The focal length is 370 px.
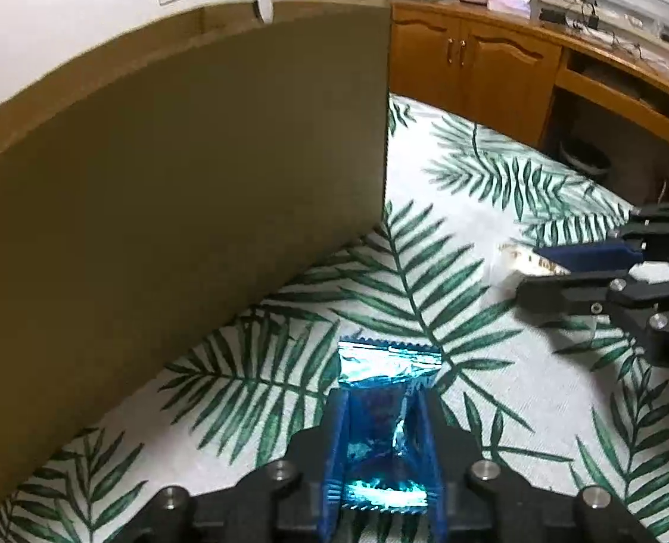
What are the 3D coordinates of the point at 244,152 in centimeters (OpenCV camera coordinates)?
(-3.4, -4.4, 12.8)

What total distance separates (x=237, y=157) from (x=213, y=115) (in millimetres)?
21

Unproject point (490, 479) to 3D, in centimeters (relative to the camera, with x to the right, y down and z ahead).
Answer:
(3.3, 4.6, 6.6)

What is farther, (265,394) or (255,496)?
(265,394)

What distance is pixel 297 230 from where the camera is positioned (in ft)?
0.571

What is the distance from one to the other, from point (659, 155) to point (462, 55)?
0.884 metres

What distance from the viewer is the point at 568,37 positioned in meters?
0.819

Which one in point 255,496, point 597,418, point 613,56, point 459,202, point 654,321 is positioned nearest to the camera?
point 255,496

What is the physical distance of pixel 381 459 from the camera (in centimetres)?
10.6

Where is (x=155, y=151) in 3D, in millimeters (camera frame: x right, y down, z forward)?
(-58, -39, 104)

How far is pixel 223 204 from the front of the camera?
5.36 inches

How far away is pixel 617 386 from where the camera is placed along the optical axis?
5.13 inches

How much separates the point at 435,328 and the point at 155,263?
0.415 ft

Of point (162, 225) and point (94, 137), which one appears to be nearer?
point (94, 137)

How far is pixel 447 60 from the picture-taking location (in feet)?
3.958

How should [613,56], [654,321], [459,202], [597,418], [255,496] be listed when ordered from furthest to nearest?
[613,56] > [459,202] > [597,418] > [654,321] > [255,496]

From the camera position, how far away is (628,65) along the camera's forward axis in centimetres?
67.8

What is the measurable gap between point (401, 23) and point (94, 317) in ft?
5.170

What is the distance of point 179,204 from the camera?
12.2 cm

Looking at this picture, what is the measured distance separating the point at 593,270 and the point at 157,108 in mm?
198

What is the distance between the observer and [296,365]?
0.535 feet

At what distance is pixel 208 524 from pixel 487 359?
0.133 metres

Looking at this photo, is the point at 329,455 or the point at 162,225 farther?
the point at 162,225
